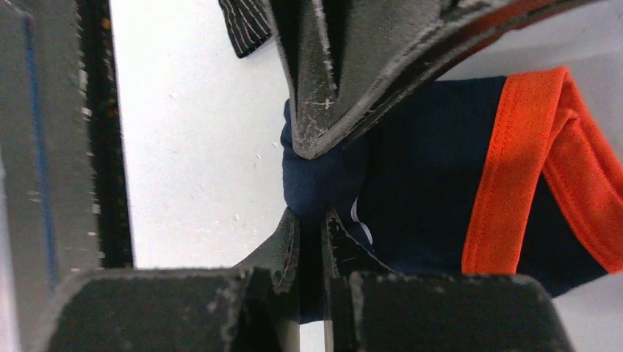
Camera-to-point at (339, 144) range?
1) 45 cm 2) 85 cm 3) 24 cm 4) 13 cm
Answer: 4
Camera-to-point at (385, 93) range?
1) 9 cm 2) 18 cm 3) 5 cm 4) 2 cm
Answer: 1
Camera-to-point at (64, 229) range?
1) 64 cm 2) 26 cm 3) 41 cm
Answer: 2
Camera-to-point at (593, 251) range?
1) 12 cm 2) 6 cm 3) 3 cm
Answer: 1
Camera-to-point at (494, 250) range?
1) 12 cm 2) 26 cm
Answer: 1
